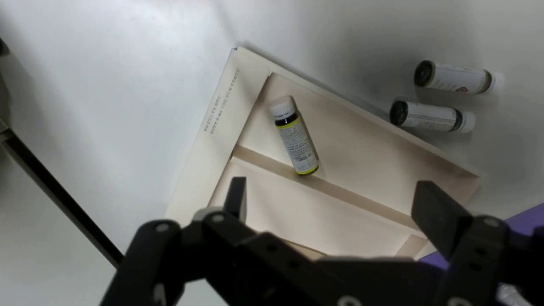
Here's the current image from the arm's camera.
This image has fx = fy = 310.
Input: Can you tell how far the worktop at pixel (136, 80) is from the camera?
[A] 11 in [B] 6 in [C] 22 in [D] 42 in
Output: A
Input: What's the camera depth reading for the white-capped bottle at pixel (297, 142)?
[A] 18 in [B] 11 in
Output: B
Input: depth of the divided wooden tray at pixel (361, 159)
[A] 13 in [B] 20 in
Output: A
